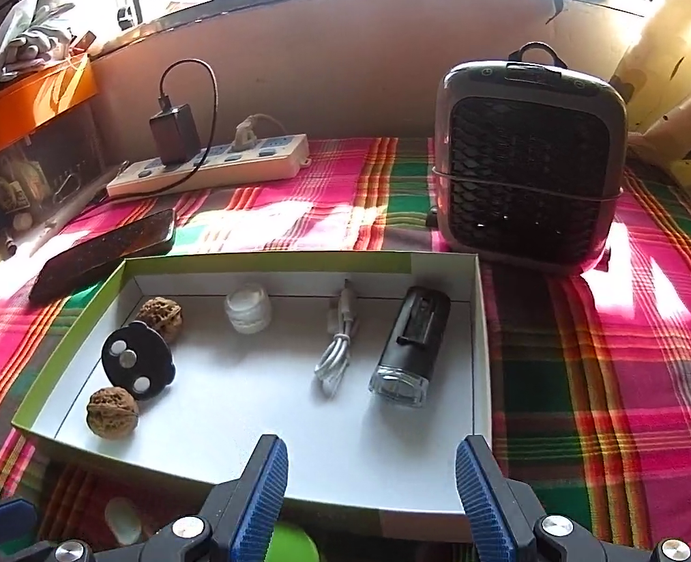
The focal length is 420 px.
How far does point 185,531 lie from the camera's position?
0.07 m

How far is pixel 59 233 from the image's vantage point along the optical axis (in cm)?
44.9

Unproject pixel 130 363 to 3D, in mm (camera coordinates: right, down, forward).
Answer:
(-118, 41, 205)

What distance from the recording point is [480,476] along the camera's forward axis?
8.9cm

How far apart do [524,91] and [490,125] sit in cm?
2.8

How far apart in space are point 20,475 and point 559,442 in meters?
0.30

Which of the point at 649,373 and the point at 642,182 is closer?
the point at 649,373

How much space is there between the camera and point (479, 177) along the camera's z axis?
0.23 meters

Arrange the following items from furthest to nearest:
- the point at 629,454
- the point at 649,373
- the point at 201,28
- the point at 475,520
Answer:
1. the point at 201,28
2. the point at 649,373
3. the point at 629,454
4. the point at 475,520

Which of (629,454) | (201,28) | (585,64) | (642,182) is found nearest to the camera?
(629,454)

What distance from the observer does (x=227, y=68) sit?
1.720 feet

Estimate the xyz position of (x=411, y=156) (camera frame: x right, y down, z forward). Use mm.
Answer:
(70, -137, 443)

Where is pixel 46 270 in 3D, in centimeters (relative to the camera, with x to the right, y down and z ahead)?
(-30.2, -2.2, 34.7)

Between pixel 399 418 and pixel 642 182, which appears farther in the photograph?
pixel 642 182

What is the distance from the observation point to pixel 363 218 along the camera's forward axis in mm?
340

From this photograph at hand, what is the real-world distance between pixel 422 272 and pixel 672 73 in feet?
1.40

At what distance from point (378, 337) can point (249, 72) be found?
46.4cm

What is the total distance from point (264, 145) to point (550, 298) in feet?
1.13

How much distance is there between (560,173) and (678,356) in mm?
129

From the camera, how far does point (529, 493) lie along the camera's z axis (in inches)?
3.14

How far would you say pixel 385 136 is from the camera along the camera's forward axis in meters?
0.54

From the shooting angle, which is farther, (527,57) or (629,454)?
(527,57)

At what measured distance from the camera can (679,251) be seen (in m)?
0.27
